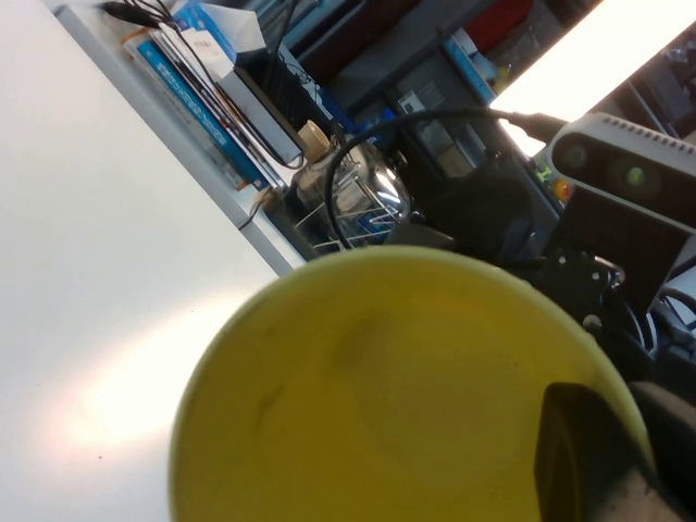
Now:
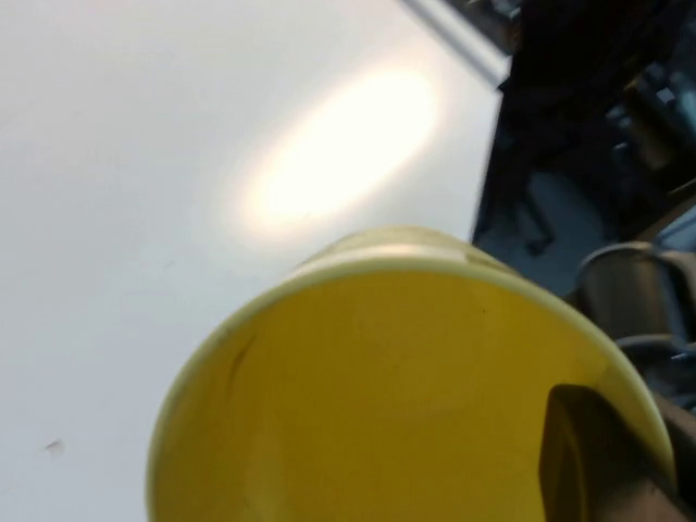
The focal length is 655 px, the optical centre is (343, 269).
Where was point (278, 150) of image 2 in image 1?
[124, 354]
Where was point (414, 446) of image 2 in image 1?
out of view
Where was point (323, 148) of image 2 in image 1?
[174, 354]
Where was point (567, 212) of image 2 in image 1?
hidden
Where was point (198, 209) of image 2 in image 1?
[16, 415]
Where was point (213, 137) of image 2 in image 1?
[53, 336]
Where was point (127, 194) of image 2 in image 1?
out of view
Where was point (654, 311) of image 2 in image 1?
out of view
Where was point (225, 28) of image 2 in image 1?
[93, 227]
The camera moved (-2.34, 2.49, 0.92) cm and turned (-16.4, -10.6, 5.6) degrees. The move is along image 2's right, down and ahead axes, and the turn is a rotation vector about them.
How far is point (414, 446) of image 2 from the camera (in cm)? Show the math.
Match in image 1: out of view, so can't triangulate
Depth by eye ≈ 17.2 cm
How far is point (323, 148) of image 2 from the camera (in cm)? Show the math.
Match in image 1: (174, 354)
Lens distortion: small
Without the rotation = (174, 354) rotated by (16.4, 10.6, -5.6) degrees = (299, 175)
Disparity in y = 175 - 148 = 27 px
Pixels from centre = 175 - 269 = -94 px
Depth = (focal length * move down - pixels from centre * move ahead) / disparity = (655 * 2.49 - (-94) * 0.92) / 27 = (1630.95 - (-86.48)) / 27 = 1717.43 / 27 = 63.6 cm
